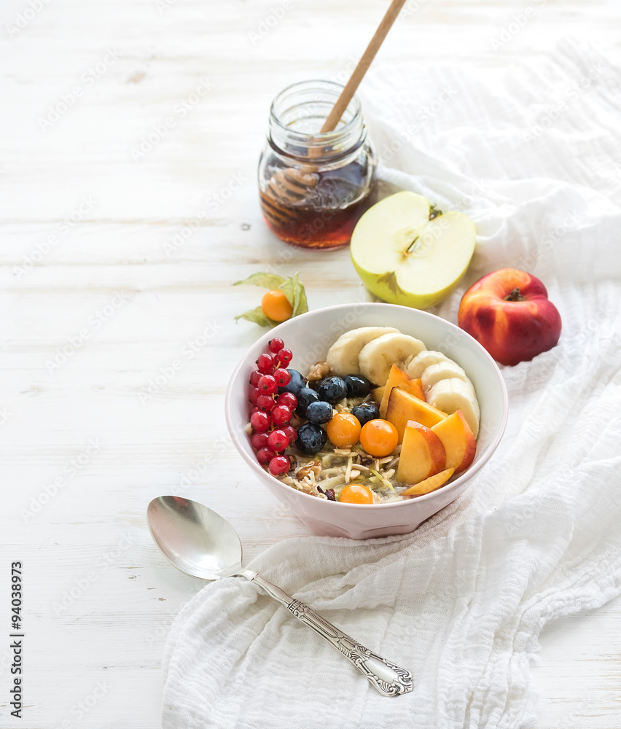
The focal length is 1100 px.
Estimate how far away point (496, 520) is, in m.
0.566
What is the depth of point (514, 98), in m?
0.801
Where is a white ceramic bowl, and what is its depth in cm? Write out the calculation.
Pixel: (313, 351)
Edge pixels: (238, 447), (501, 377)
Apparent span = sqrt((501 - 238)^2 + (447 - 377)^2) = 272 px
Physical span: about 14.5 cm
Depth = focal length * physical span / apparent span = 1100 * 14.5 / 272 = 58.6 cm
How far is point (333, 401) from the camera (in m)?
0.594
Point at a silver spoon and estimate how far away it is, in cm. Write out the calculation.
Pixel: (223, 560)
Edge pixels: (149, 505), (409, 691)
Apparent span = sqrt((409 - 149)^2 + (691 - 505)^2) = 320 px
Physical span: about 16.8 cm
Depth = focal length * physical span / apparent span = 1100 * 16.8 / 320 = 57.8 cm
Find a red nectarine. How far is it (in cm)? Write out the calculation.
Pixel: (510, 316)
Edge pixels: (467, 290), (556, 343)
Apparent span = sqrt((556 - 467)^2 + (343 - 290)^2) = 104 px
Physical span: about 6.2 cm
Depth = focal length * physical span / apparent span = 1100 * 6.2 / 104 = 65.6 cm
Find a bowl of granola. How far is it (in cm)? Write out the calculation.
Pixel: (365, 417)
Edge pixels: (227, 421), (505, 412)
Apparent span = sqrt((505 - 227)^2 + (421 - 412)^2) = 278 px
Physical span: about 14.7 cm
Depth = focal length * physical span / apparent span = 1100 * 14.7 / 278 = 58.2 cm
